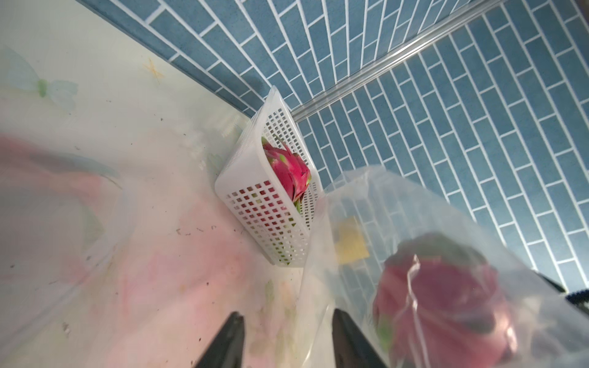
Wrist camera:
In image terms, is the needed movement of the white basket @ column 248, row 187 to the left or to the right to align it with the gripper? right
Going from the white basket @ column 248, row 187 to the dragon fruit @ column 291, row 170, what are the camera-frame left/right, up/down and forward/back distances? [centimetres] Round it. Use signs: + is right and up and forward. [+6, +3, +12]
